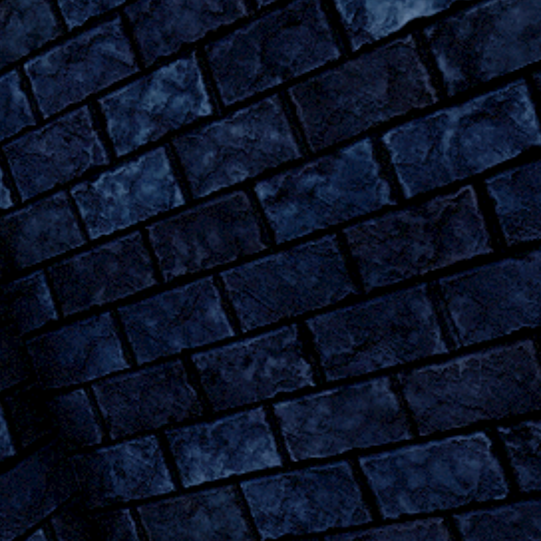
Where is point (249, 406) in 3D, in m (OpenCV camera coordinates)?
(-0.04, 0.35, 1.86)

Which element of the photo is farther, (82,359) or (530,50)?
(82,359)

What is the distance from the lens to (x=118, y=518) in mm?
2193

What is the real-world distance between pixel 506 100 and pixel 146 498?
1551 mm

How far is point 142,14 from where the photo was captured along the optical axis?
5.53 ft

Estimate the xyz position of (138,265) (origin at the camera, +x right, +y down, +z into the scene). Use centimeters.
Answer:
(-35, -3, 191)

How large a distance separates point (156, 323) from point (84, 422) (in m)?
0.43

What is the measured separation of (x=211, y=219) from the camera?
1.75 meters

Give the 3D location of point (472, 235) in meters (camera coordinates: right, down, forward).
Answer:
(0.47, -0.08, 1.43)

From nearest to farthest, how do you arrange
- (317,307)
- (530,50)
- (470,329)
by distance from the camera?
1. (530,50)
2. (470,329)
3. (317,307)

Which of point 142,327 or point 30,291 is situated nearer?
point 142,327

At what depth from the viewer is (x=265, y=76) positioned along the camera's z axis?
5.14 ft

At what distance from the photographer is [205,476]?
199 cm

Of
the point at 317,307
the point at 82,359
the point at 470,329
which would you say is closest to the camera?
the point at 470,329

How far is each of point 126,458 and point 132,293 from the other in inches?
19.9

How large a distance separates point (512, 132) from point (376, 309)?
0.55m

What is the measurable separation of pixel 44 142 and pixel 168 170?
1.38 feet

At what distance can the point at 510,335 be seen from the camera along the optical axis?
1452mm

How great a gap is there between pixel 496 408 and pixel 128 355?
3.45ft

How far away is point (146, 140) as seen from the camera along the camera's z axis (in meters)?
1.79

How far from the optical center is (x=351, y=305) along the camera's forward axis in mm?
1628

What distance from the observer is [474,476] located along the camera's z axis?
1.60m
